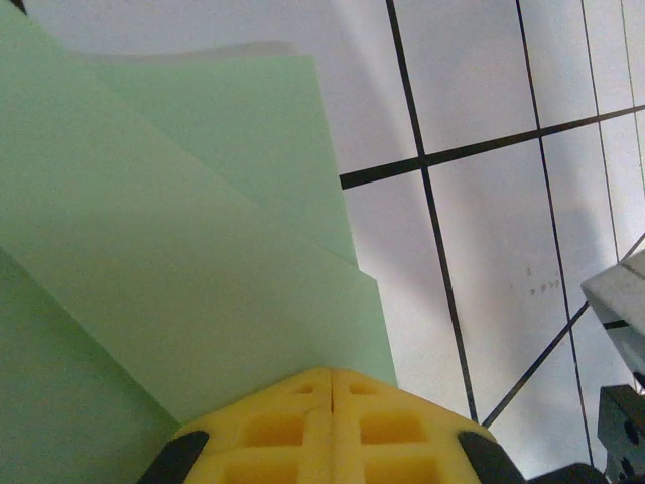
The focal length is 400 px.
The range from the camera to the paper at (207, 297) is 8 cm.
In the photo, the paper at (207, 297) is found to the left of the gripper.
In the wrist camera image, the vertical offset of the paper at (207, 297) from the gripper's pointing line is 3 cm up.
